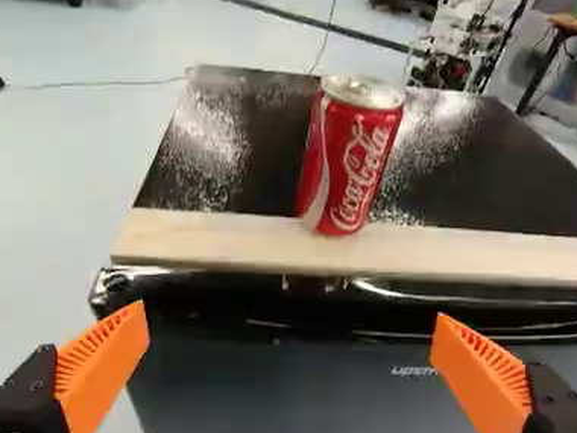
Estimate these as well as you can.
> Which is closer to the camera if you compare point <252, 142> and point <56, 72>? Reply in plain English.
Point <252, 142>, by the look of it.
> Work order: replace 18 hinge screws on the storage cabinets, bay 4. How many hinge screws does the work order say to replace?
The work order says to replace 18 hinge screws.
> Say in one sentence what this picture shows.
A red Coca-Cola can stands on a pale wooden board at the front of a shiny black surface, with two orange gripper fingers in the foreground.
> Work out how far point <75, 297> is from the upright red can at pixel <351, 157>. Reply in plain English.
Around 114.8 centimetres, point to point.
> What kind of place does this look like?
It looks like an indoor workspace with a pale floor and some equipment in the background.
> How far away from the viewer does the upright red can at pixel <351, 157> sit? Reply in plain English.
Maybe 23.6 centimetres.
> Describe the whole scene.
A red Coca-Cola can stands on a light wooden board that lies across the front of a glossy black surface with whitish speckled patches. Two orange ribbed gripper fingers reach in from the lower left and lower right. Behind it all are a pale floor, thin cables and a cluttered bit of equipment at the upper right.
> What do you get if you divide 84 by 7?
It comes to 12.
> Let me know the depth of the pale strip at pixel <509, 254>. Reply in plain English.
Maybe 28.7 centimetres.
